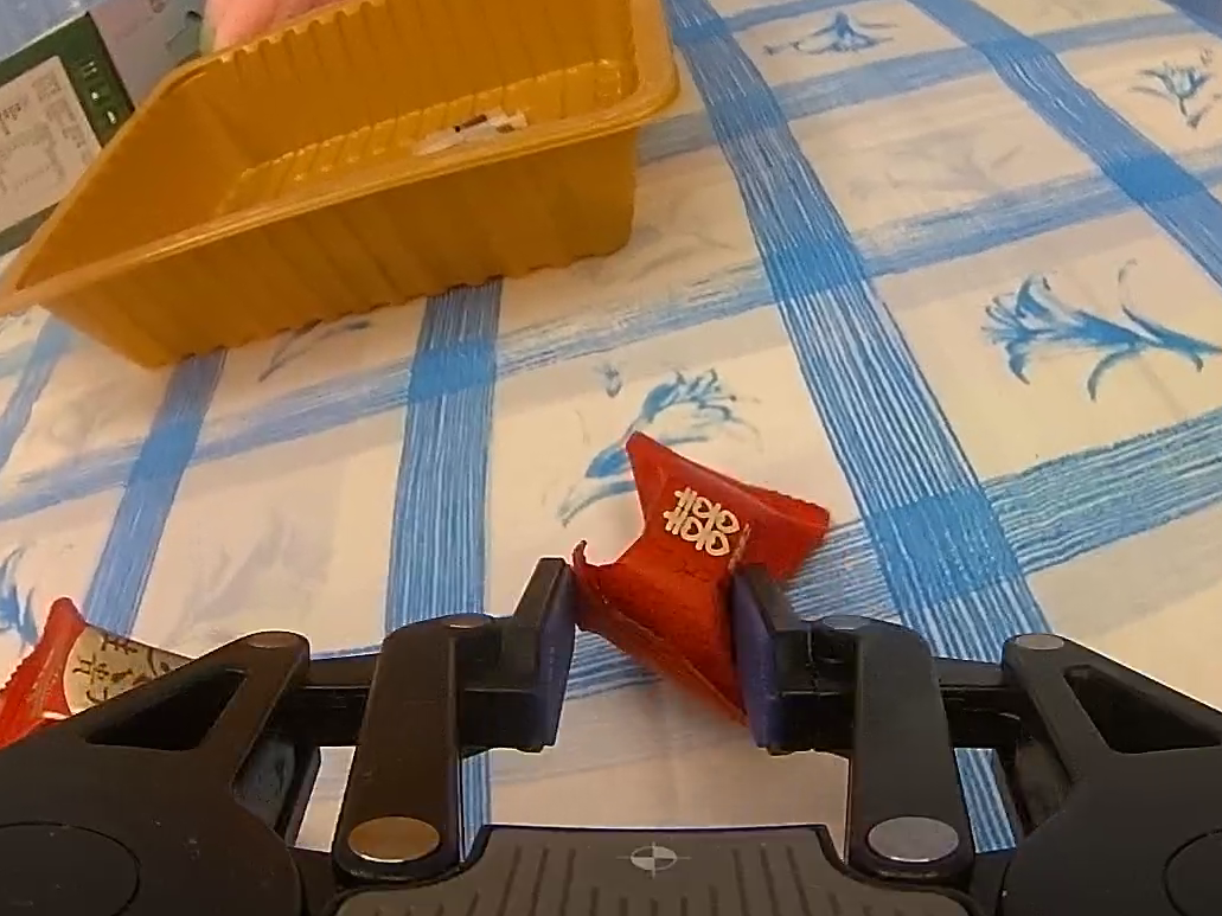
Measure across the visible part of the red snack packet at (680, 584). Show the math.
Actual size ≈ 3.5 cm
Edge pixels: (646, 663), (728, 478)
Size in the image = √((728 - 646)² + (663 - 478)²) = 202 px
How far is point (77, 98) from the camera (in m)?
0.468
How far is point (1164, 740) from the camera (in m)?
0.068
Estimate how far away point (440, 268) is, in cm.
29.7
